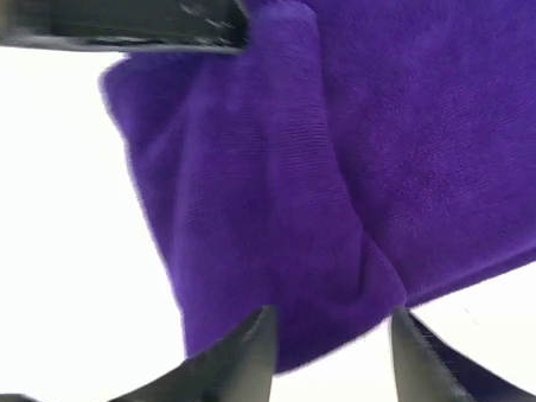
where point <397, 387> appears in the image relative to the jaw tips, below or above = below
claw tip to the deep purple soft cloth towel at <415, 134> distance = 7.7 cm
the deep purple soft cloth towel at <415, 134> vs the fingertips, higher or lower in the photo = higher
